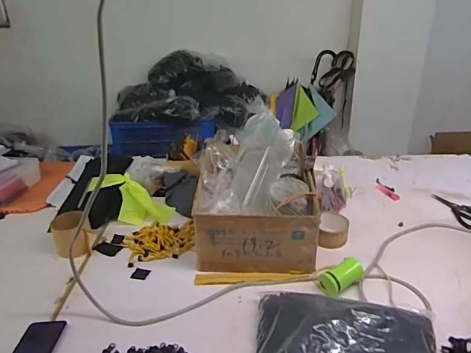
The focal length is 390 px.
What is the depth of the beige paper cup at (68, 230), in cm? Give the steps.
Opposite edges: (66, 212), (81, 256)
Actual size ~ 10.6 cm
Size in the image = sqrt((81 - 66)**2 + (256 - 212)**2) = 46 px
Depth = focal length * actual size / size in the image = 390 * 10.6 / 46 = 89.9 cm
